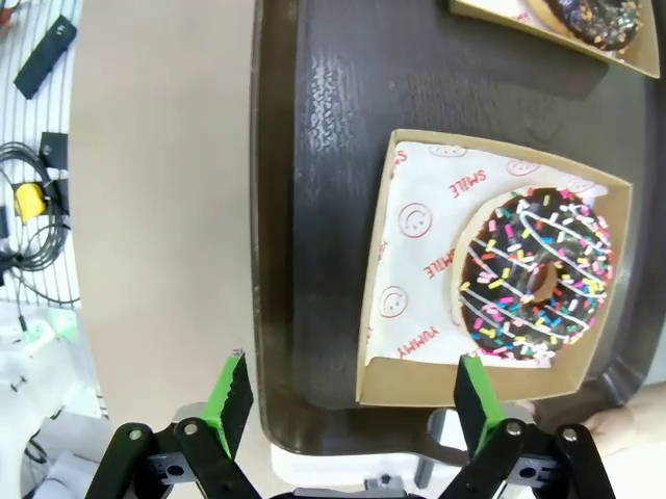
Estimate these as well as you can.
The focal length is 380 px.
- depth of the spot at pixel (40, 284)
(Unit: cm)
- 54.5 centimetres from the camera.
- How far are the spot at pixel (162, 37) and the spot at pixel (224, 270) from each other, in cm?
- 27.9 centimetres or so.
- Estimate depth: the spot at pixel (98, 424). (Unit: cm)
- Its depth is about 148.3 centimetres.
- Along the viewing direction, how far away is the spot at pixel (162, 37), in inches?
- About 13.5 inches.
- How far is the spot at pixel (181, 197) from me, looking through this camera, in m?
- The depth is 0.392 metres.
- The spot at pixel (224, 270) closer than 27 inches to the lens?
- yes
